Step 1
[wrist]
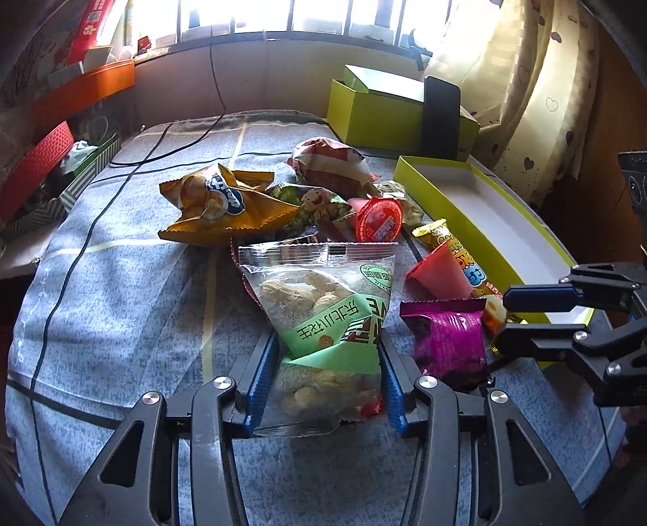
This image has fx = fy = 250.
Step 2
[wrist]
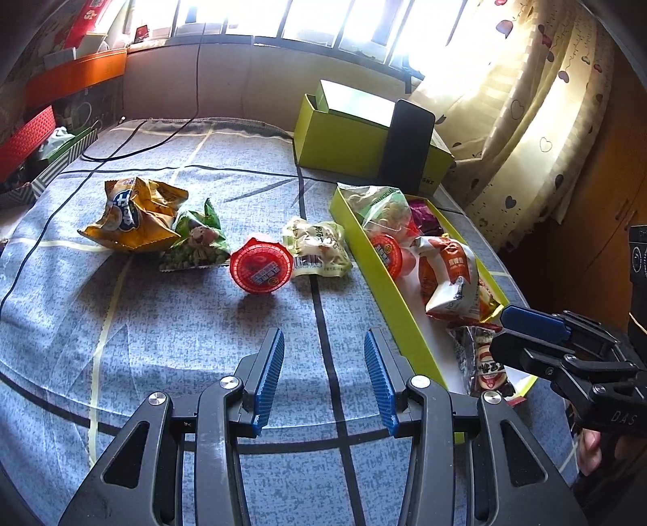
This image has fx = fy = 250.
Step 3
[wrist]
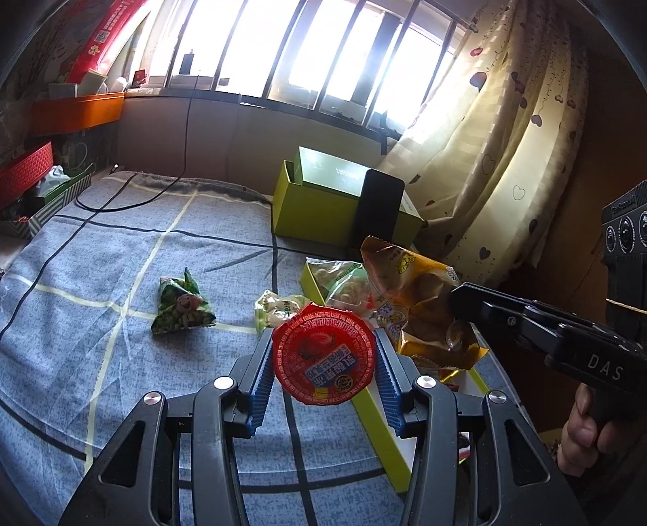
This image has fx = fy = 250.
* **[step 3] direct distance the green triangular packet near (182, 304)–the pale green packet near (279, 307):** 10.0 cm
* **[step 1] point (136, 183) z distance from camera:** 25.0 cm
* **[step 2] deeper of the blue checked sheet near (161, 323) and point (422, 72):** point (422, 72)
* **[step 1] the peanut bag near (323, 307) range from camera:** 10.2 cm
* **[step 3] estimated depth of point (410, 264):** 13.6 cm
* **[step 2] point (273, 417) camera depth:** 13.4 cm
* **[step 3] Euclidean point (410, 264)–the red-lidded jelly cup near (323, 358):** 7.3 cm
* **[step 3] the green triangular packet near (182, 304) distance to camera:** 20.3 cm
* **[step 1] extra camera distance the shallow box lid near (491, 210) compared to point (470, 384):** 17.2 cm
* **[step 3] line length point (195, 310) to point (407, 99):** 75.7 cm
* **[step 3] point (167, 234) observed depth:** 31.0 cm
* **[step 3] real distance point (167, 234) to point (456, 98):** 71.6 cm
